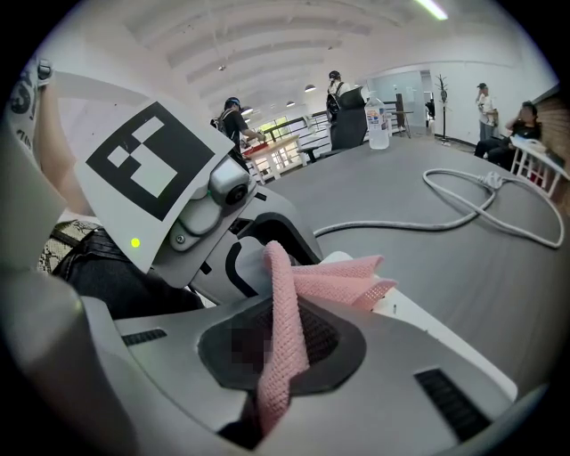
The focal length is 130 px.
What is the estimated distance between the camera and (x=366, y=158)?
355 millimetres

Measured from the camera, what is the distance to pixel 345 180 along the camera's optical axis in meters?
0.298

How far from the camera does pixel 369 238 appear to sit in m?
0.161

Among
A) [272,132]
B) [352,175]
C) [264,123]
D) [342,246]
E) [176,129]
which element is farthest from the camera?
[264,123]

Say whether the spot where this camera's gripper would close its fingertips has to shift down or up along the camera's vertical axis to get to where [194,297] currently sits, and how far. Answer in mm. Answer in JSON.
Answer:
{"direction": "down", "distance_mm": 47}

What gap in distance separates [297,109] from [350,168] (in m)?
5.390

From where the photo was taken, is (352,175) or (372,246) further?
(352,175)

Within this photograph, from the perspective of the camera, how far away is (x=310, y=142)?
2.753 metres

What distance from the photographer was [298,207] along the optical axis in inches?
10.92

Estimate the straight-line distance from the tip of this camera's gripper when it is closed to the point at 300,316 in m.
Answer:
0.033

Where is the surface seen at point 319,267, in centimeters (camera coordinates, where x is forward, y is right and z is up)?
(12.7, 3.2, -4.1)

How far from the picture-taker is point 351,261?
0.122m

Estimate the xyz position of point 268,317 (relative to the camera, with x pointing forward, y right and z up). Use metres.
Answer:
(0.078, -0.012, -0.060)

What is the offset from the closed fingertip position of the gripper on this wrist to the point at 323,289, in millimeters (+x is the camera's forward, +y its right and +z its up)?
(0, 39, -2)

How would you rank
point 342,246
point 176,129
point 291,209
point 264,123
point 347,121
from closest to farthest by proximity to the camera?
point 176,129, point 291,209, point 342,246, point 347,121, point 264,123

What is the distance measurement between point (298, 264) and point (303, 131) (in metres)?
3.390

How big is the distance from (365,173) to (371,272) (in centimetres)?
27.5

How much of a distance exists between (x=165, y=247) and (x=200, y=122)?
0.276 ft

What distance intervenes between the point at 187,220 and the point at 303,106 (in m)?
5.716

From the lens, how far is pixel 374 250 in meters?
0.145

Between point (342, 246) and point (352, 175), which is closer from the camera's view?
point (342, 246)

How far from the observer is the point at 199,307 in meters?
0.149

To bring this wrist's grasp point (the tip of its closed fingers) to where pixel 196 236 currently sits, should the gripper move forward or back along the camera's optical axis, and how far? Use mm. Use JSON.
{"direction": "back", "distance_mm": 30}

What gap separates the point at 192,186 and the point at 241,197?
0.114 feet

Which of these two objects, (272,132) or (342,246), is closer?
(342,246)

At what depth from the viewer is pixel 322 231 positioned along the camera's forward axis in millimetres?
194

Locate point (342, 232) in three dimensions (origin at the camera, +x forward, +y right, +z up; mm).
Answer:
(186, 80, -8)
